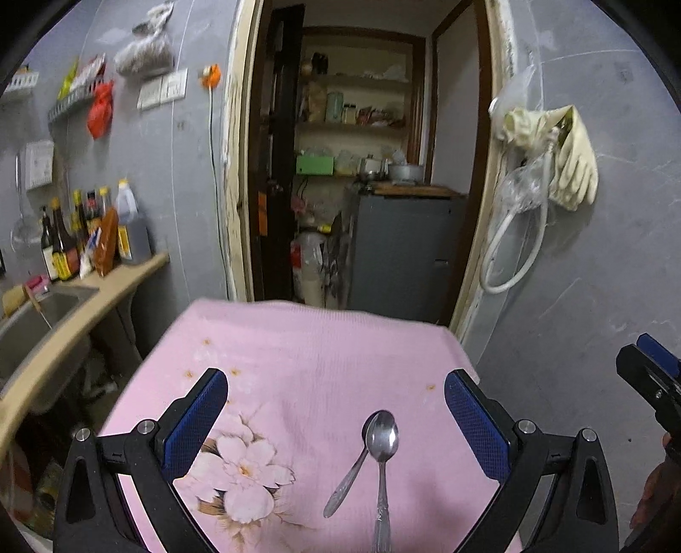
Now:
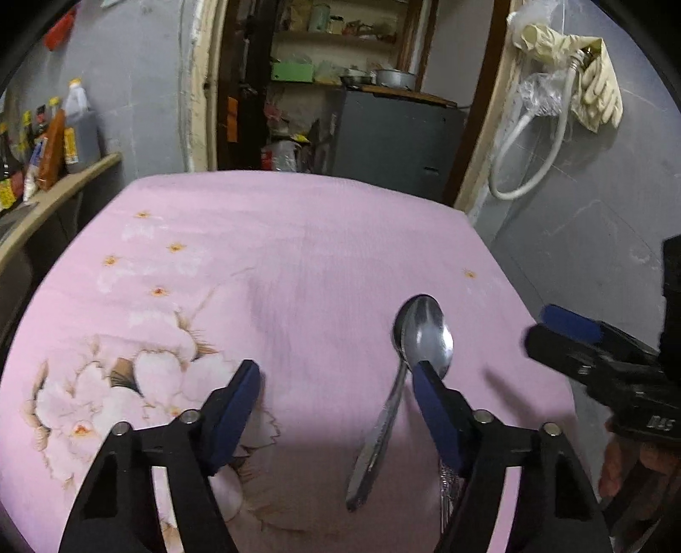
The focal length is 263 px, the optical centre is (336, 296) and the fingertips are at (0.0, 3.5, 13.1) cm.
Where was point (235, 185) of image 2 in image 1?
[270, 322]
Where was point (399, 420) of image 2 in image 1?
[356, 479]
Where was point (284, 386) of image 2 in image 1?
[299, 458]
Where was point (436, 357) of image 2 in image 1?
[382, 446]
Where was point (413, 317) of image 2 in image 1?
[374, 423]
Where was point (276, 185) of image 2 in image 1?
[298, 321]
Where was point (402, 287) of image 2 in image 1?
[376, 402]
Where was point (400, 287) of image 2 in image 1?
[374, 402]
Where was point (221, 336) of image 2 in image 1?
[267, 431]
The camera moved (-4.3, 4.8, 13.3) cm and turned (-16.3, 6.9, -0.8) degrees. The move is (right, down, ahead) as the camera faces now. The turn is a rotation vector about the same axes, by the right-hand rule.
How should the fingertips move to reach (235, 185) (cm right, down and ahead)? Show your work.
Same point in image 1: (270, 322)
Lens distortion: too large to triangulate
Estimated depth ≈ 25.9 cm
Right of the camera ≈ -11.3 cm
Down from the camera ≈ -12.5 cm
From the fingertips = (right, down, depth) − fingertips = (-11.3, -12.5, 25.9) − (0.0, 3.5, 13.1) = (-11.3, -16.0, 12.8) cm
If I closed now, would that point be between the fingertips? no
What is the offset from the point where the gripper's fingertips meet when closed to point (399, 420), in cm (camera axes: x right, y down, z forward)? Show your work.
Same point in image 1: (356, 479)
Lens distortion: significant, but it mostly cancels in the depth
With the camera's turn undone = (356, 479) rotated by (16.3, -6.9, 0.8) degrees = (322, 384)
Shift in x = 322 − 399 = -77 px
Pixels from centre = 322 − 336 = -14 px
Depth = (focal length × move right − pixels from centre × move ahead) ÷ shift = (263 × (-4.3) − (-14) × 13.3) ÷ (-77) = (-1130.9 − (-186.2)) ÷ (-77) = -944.7 ÷ (-77) = 12.3 cm
Right of the camera ≈ 3.3 cm
Down from the camera ≈ 6.4 cm
From the fingertips = (right, down, depth) − fingertips = (3.3, 6.4, 12.3) − (0.0, 3.5, 13.1) = (3.3, 2.9, -0.8) cm
If I closed now, would that point be between the fingertips? no
